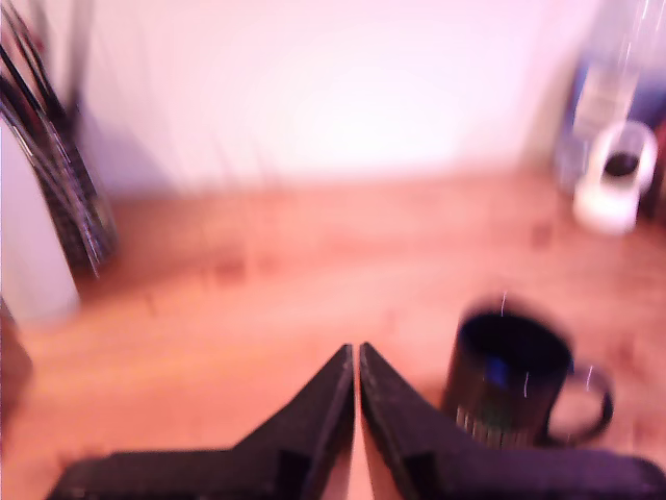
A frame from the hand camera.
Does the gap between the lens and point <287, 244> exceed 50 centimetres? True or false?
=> true
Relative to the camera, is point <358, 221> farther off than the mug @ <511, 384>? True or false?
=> true
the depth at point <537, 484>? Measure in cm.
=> about 5.2 centimetres
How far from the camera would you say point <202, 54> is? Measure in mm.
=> about 634 millimetres
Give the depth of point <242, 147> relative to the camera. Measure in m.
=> about 0.718 metres
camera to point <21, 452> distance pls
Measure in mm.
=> about 364 millimetres
